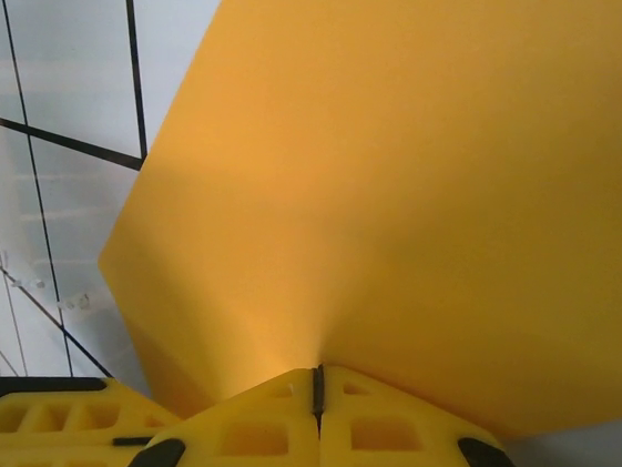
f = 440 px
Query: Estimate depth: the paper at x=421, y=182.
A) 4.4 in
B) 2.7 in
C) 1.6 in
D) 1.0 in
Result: B
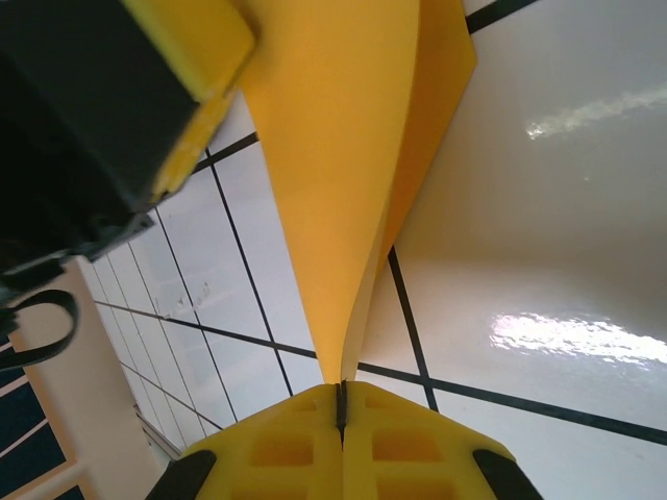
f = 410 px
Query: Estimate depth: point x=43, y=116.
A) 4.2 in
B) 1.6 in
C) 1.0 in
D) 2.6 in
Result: A
